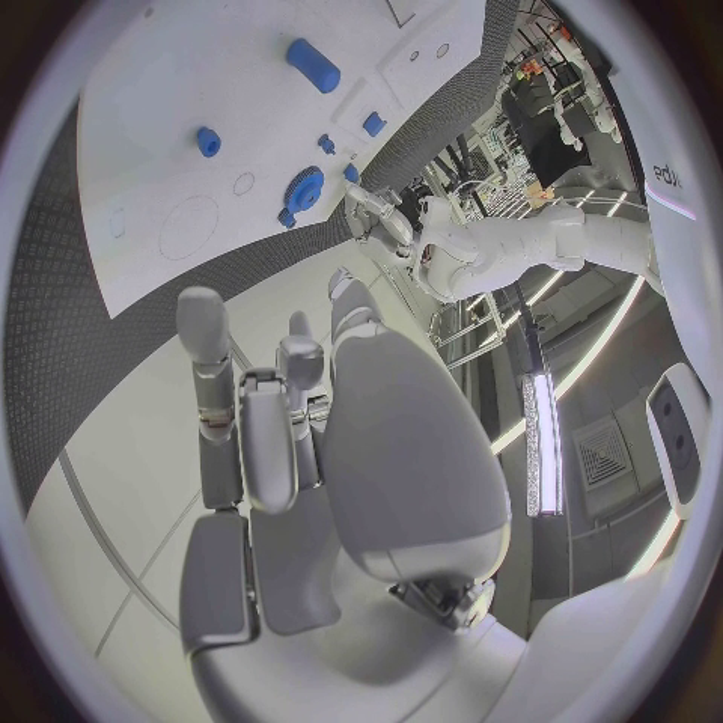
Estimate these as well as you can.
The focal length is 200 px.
Report the depth value at point (x=333, y=167). Measure in millimetres. Just the number. 253
How far into the scene is point (x=332, y=134), counting from the camera? Measure in millimetres. Just the number. 187
Tell which is farther away: point (x=271, y=259) or point (x=172, y=413). point (x=172, y=413)
At what distance from the camera does point (x=193, y=240) appear? Measure in millimetres. Just the number. 159
Guess how far point (x=375, y=176) is from the lens. Measure in millimetres. Just the number. 395
Can you tell how far point (x=368, y=164) is from the camera? Measure in millimetres. Just the number. 323
Between point (x=333, y=167) and point (x=375, y=176), how far is it? Measure in millimetres. Just the number. 196
